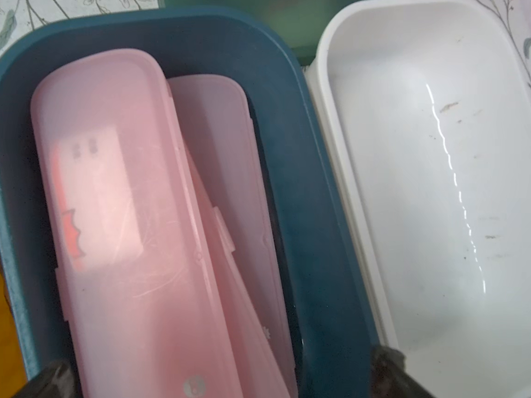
Tell me the up/down offset of the blue bin at (199,40) relative to the end effector's line of sight in the wrist image.
up 8.6 centimetres
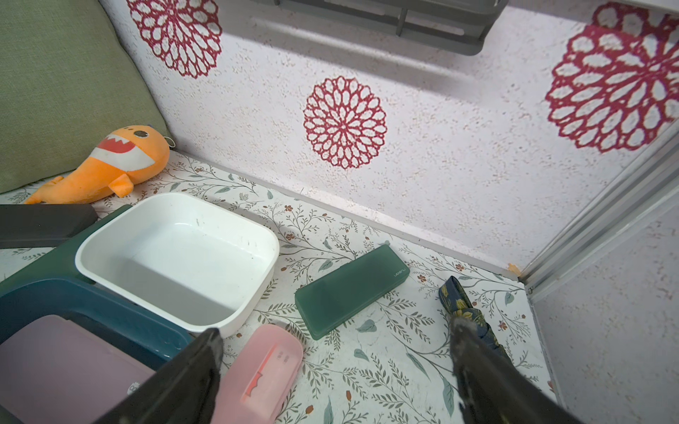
Tell me the up/down offset of the pink case at (255,384) relative to the end effector's line of sight in the wrist image.
down 21.9 centimetres
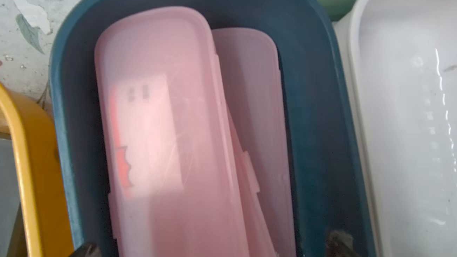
Tell me the up/down offset of the blue bin at (259,0) relative to the end effector's line of sight in the wrist image.
up 8.6 centimetres
